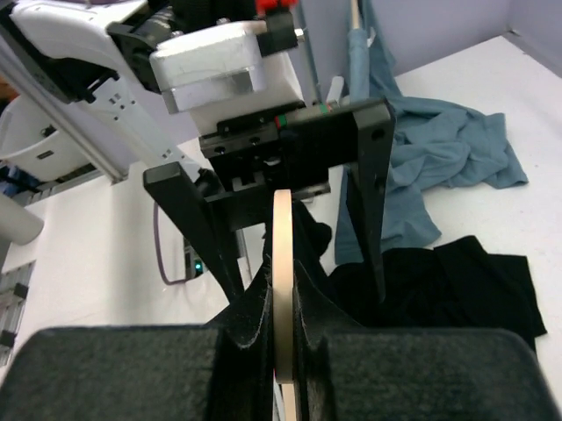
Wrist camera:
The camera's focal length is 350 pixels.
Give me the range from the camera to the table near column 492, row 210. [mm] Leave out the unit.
565
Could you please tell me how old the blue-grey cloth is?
I can't tell the cloth's age from this photo.
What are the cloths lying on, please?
A white tabletop
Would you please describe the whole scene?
A pale wooden stick stands out in the foreground between the dark fingers of a gripper at the bottom edge. Beyond it, a white and black robot arm with its own black gripper reaches in over a white surface. Blue-grey and black cloths lie crumpled to the right, and more robot equipment is visible on the left.
